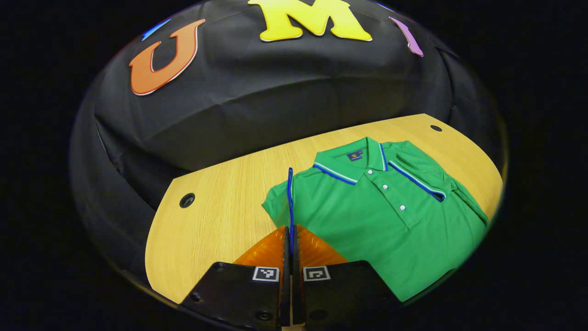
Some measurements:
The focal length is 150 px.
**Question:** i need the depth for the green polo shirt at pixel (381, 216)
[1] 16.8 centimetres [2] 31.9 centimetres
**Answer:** [1]

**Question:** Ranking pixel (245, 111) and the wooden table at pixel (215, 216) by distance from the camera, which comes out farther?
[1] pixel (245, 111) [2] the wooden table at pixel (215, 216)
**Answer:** [1]

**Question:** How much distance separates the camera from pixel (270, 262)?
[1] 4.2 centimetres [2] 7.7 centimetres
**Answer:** [2]

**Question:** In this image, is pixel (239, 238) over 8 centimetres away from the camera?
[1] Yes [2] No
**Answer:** [1]

